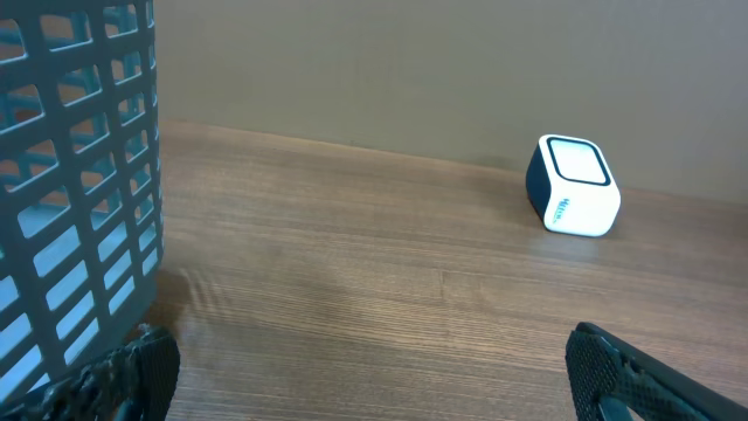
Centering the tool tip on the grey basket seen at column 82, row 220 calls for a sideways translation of 15 cm to the left.
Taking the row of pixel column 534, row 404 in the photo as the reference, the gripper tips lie above it.
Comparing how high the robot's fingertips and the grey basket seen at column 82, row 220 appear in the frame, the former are lower.
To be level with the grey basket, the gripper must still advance 10 cm.
